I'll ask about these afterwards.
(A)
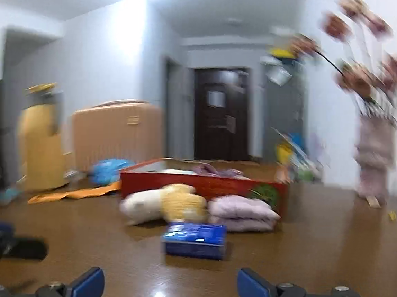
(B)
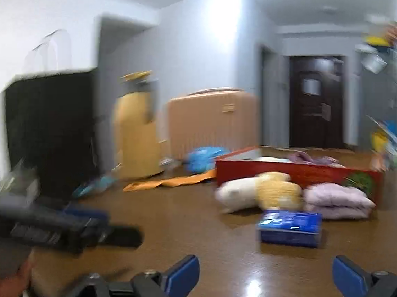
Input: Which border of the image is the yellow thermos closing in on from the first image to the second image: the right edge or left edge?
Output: right edge
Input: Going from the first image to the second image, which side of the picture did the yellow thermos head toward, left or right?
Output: right
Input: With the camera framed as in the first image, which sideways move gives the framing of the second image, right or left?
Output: left
